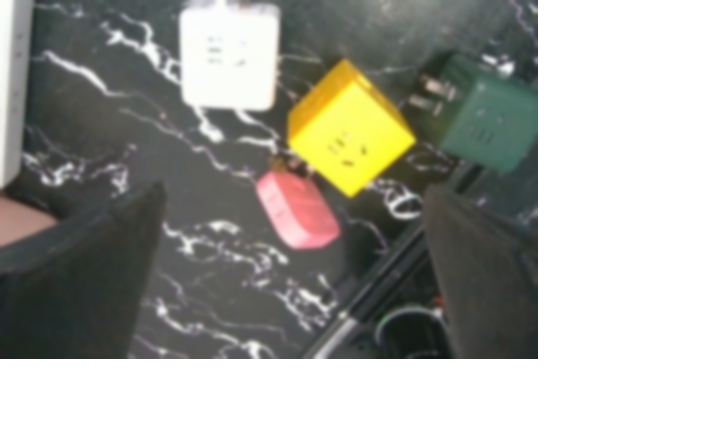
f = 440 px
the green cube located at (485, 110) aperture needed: 74 mm
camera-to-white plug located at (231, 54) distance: 255 mm
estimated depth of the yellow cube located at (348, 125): 273 mm
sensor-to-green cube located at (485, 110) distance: 273 mm
